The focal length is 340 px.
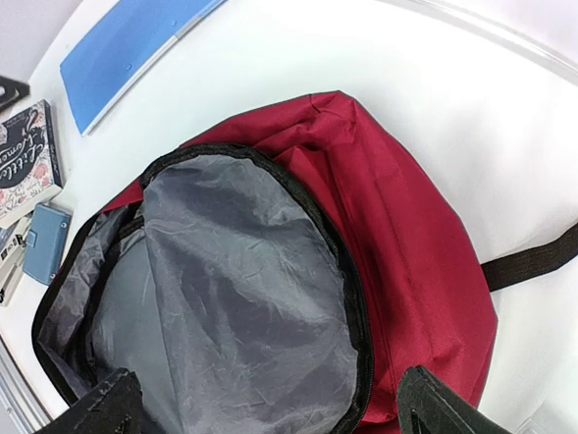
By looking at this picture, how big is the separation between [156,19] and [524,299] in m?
0.56

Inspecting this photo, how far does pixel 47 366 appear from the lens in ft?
0.87

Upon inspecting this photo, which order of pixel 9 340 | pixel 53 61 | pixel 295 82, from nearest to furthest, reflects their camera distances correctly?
pixel 295 82 < pixel 9 340 < pixel 53 61

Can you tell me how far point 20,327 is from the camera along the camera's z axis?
1.309 ft

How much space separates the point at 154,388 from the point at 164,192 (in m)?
0.19

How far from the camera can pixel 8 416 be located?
0.36m

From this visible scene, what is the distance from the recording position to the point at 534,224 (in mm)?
246

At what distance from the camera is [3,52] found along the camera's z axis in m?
0.47

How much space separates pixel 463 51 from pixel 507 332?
0.27m

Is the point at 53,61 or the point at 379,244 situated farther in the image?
the point at 53,61

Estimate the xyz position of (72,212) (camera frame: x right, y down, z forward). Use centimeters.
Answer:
(-29.7, -0.6, 39.9)

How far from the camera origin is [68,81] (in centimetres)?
46.7

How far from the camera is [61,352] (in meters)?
0.30

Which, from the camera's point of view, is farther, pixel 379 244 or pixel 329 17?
pixel 329 17

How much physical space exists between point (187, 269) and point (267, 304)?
0.07 m

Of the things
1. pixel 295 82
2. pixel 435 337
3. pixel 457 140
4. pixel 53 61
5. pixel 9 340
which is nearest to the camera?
pixel 435 337

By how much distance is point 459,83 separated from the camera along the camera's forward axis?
0.942 ft

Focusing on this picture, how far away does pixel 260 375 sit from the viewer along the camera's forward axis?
8.84 inches

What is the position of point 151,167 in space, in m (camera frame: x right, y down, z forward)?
(-0.133, -0.048, 0.308)

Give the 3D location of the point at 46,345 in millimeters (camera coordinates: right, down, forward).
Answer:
(-270, 144, 292)

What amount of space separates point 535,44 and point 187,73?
41.7 cm

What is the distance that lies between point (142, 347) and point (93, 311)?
0.268 ft

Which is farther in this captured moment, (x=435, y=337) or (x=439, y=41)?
(x=439, y=41)
